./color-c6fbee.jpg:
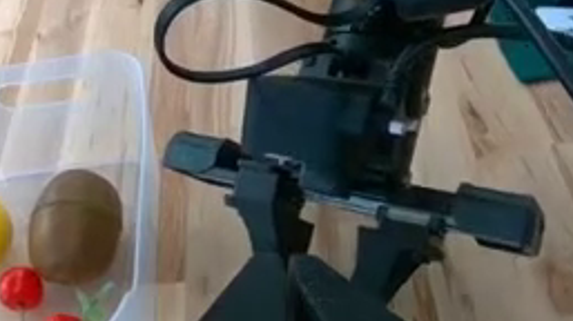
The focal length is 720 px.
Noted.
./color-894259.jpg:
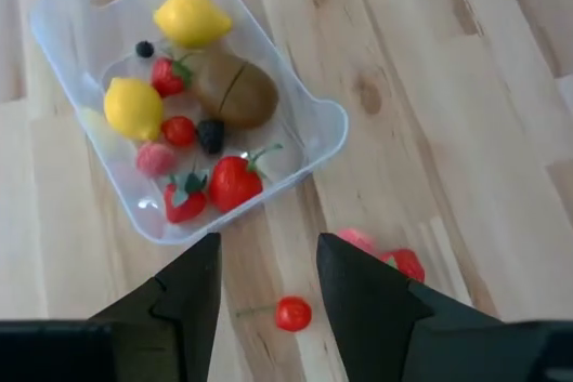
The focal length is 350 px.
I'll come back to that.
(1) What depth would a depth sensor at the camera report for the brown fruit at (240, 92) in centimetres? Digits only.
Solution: 25
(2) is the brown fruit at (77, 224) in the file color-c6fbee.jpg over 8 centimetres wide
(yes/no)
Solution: no
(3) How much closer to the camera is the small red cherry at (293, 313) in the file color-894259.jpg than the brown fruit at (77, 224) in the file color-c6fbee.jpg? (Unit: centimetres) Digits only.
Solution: 16
